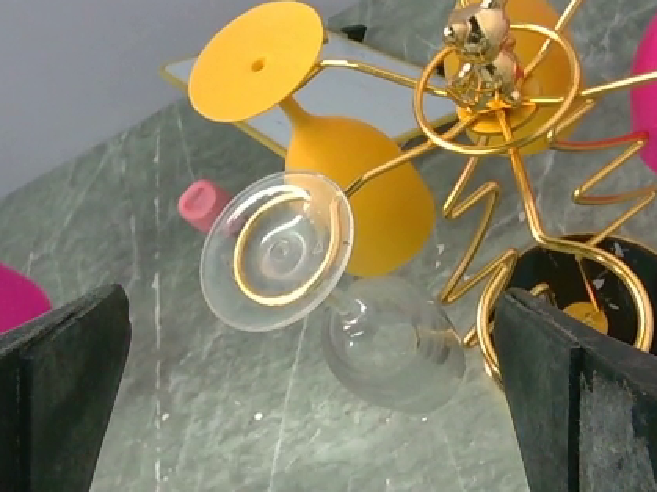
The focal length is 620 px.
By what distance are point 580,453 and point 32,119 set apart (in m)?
0.902

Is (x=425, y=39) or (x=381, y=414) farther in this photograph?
(x=425, y=39)

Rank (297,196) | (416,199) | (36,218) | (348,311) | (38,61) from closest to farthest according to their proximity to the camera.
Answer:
(297,196)
(348,311)
(416,199)
(38,61)
(36,218)

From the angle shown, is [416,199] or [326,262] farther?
[416,199]

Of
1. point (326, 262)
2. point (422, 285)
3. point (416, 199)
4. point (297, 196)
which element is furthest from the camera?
point (422, 285)

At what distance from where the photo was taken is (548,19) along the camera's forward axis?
1.113ft

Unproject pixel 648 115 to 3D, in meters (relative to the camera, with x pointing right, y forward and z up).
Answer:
(0.169, 0.321, 0.069)

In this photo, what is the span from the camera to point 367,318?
11.98 inches

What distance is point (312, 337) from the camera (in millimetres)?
583

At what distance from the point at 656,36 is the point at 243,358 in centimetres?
45.0

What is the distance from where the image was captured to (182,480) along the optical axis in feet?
1.905

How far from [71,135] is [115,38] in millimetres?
188

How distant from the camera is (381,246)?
1.255ft

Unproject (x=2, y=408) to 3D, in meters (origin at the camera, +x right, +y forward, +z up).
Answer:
(-0.049, 0.093, -0.024)

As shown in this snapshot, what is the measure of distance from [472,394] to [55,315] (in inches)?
16.52

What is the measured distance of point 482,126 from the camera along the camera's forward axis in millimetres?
251

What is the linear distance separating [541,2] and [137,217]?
0.581 meters

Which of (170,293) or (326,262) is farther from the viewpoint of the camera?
(170,293)

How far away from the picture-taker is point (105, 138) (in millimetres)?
901

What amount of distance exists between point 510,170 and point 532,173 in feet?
0.069

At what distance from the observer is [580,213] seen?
0.514 metres

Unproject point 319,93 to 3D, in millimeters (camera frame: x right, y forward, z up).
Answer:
(-9, 599, 150)

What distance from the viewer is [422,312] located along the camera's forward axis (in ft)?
1.042
